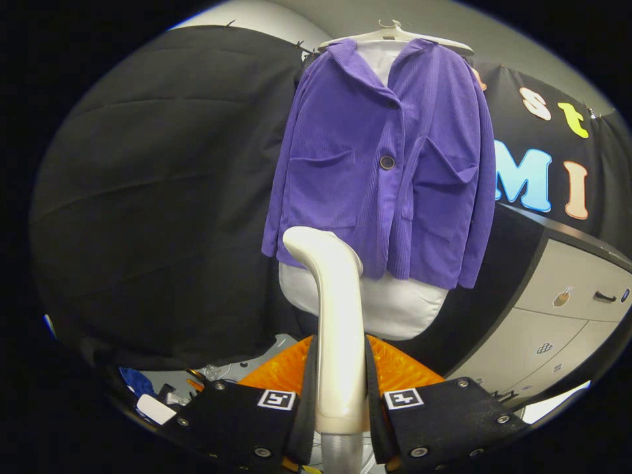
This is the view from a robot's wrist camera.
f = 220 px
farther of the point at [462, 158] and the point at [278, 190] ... The point at [278, 190]
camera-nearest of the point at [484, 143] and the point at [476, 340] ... The point at [484, 143]
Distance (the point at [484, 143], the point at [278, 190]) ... 0.385 m
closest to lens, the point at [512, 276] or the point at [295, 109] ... The point at [512, 276]
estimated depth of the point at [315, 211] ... 0.361 m
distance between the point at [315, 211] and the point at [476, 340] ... 0.430 m
